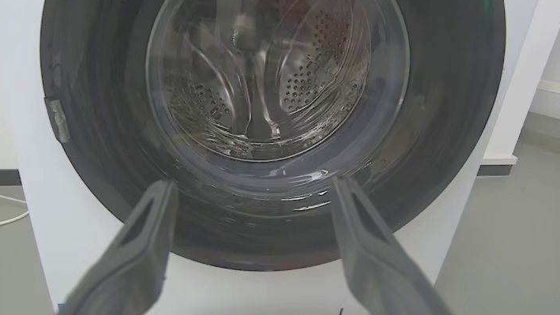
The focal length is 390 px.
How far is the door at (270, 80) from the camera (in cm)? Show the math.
Real size ≈ 48.4 cm
Edge pixels: (43, 80), (497, 80)
Size in the image = 497 - 43 = 454 px
Depth = focal length · real size / size in the image = 390 · 48.4 / 454 = 41.6 cm
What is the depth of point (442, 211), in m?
0.58
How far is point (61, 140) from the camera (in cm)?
41.0
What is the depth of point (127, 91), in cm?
42.6
